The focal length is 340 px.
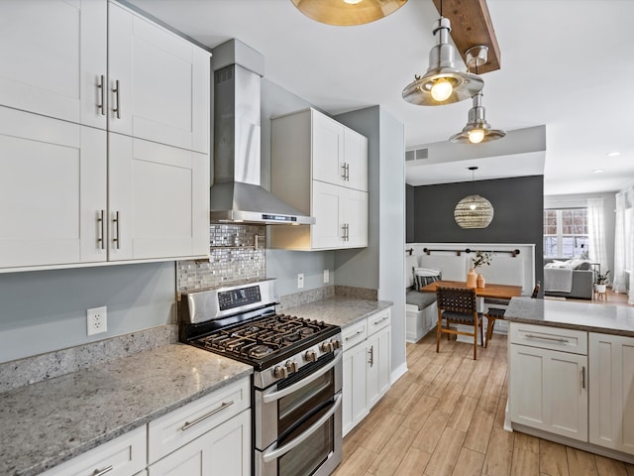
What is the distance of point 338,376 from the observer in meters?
2.23

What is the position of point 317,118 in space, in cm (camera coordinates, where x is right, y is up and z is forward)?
(0, 89, 255)

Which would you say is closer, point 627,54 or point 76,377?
point 76,377

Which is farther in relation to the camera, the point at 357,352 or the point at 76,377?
the point at 357,352

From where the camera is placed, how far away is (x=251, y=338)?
196 cm

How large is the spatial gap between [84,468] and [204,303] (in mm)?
1009

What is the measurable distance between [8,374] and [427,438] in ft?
8.39

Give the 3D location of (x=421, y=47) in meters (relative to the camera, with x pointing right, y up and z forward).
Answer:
(0.68, 1.23, 2.22)

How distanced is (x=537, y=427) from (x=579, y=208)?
31.4ft

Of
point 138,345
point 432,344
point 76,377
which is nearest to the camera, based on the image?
point 76,377

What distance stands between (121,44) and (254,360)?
1.51 m

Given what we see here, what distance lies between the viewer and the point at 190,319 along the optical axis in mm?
1955

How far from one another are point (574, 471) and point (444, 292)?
2.29 metres

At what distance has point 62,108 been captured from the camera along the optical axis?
125 cm

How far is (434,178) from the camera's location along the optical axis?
5.96 meters

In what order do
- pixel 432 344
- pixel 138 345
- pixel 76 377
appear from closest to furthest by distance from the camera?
pixel 76 377
pixel 138 345
pixel 432 344

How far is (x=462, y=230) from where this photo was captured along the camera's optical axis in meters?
6.39

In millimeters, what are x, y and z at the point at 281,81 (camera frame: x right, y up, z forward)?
(-279, 1239, 2729)

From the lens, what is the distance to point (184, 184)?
168 cm

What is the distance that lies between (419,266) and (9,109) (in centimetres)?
621

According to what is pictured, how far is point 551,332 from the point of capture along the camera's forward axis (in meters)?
2.40

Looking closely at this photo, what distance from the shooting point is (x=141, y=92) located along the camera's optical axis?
150cm

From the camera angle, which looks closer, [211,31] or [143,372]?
[143,372]
